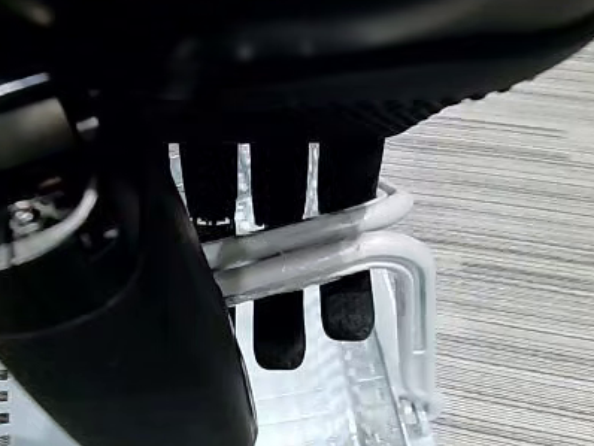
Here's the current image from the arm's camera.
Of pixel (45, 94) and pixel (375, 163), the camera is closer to pixel (45, 94).
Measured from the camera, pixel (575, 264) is 0.788 meters away.
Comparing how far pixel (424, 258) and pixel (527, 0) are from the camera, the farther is pixel (424, 258).
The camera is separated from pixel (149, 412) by 0.070 meters.
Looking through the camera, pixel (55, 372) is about 0.061 meters away.
